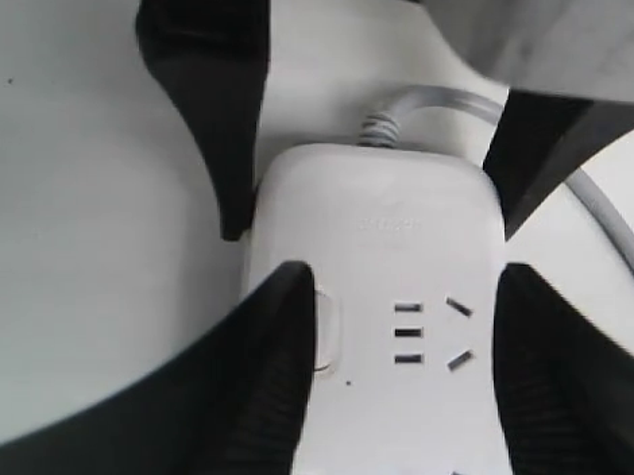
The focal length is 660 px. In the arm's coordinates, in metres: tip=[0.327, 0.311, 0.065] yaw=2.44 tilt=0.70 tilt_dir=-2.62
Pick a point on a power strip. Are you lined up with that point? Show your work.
Power strip: at (397, 230)
Going straight down, the gripper lands at: (345, 348)
Offset right in the image: about 0.014 m
Offset up in the image: about 0.030 m
Image right, in the arm's axes = (cos(yaw), sin(yaw)) = (cos(2.44), sin(2.44)) = (-0.764, 0.645)
Image up, in the arm's axes = (-sin(yaw), cos(yaw)) = (-0.645, -0.764)
Move = offset right * image right + offset up * image up = 0.014 * (-0.764, 0.645) + 0.030 * (-0.645, -0.764) = (-0.030, -0.014) m
Goal = tip + move = (0.327, 0.311) + (-0.030, -0.014) = (0.297, 0.297) m
Length of the move = sqrt((-0.030)^2 + (-0.014)^2) = 0.033 m
Lined up (within 0.02 m)? 0.033 >= 0.02, so no
